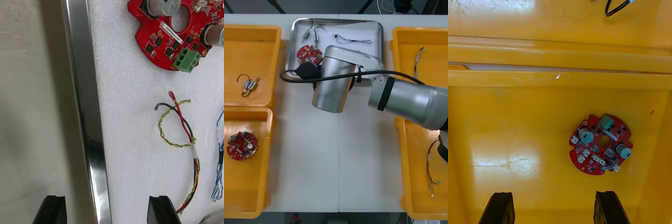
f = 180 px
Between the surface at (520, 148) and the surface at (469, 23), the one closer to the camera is the surface at (469, 23).
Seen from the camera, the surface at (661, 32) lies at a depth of two hundred sixteen millimetres.
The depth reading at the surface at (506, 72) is one hundred fifty-eight millimetres.
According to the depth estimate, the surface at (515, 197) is two hundred ninety-six millimetres from the camera.
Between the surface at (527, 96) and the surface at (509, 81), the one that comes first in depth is the surface at (509, 81).
